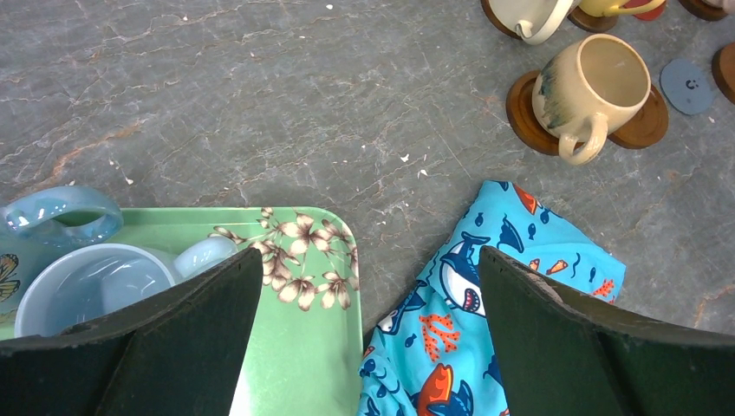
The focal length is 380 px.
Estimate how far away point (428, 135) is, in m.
0.41
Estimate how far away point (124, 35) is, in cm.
37.6
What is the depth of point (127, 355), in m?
0.07
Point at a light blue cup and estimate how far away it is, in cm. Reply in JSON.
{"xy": [106, 276], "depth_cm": 30.4}
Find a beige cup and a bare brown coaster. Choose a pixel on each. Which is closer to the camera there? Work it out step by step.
Beige cup: pixel (611, 87), depth ≈ 39.5 cm
Bare brown coaster: pixel (641, 132), depth ≈ 46.9 cm
Compare the depths: 39.5 < 46.9
Closer to the camera: beige cup
